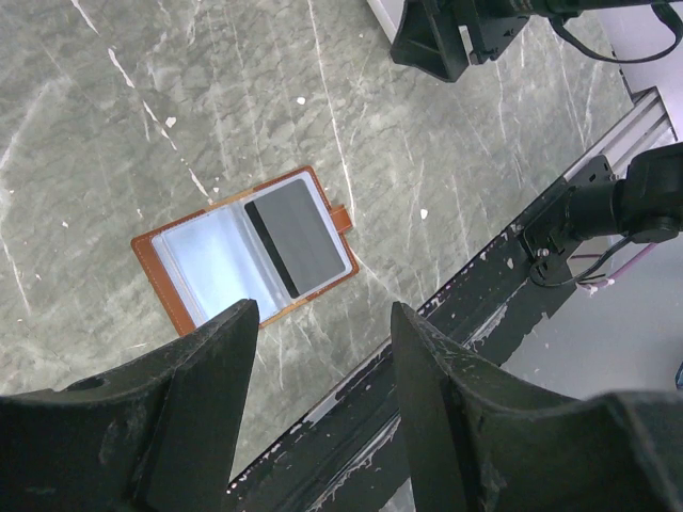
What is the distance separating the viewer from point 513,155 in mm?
483

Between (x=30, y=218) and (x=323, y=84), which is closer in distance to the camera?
(x=30, y=218)

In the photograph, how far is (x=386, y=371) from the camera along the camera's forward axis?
389 millimetres

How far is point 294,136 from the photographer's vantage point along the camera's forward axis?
36.1 cm

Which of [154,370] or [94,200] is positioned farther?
[94,200]

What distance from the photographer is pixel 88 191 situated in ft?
0.947

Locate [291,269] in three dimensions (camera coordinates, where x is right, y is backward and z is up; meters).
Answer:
(-0.039, -0.340, -0.009)

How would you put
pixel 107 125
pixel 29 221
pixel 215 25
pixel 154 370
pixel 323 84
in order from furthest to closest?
pixel 323 84 > pixel 215 25 > pixel 107 125 > pixel 29 221 > pixel 154 370

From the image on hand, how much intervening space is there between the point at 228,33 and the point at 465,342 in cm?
36.1

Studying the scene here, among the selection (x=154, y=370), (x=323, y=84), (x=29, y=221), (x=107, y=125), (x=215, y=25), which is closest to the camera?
(x=154, y=370)

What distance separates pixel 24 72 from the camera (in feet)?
0.904

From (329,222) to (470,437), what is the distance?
29.0 cm

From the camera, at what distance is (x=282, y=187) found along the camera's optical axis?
33.9 centimetres

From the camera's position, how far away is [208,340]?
107 mm

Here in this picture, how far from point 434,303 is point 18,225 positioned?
34.6 cm

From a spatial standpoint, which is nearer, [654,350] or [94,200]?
[94,200]

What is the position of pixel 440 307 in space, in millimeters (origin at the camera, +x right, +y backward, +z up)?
(101, -422, -49)

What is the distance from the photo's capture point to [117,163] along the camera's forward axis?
298 millimetres

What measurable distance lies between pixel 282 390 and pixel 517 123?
398 mm

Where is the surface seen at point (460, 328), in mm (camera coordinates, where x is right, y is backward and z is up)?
(124, -432, -72)

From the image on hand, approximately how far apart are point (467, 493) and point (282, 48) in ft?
1.217

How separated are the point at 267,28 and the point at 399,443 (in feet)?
1.271

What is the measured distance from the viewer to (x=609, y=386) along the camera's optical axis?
0.544m
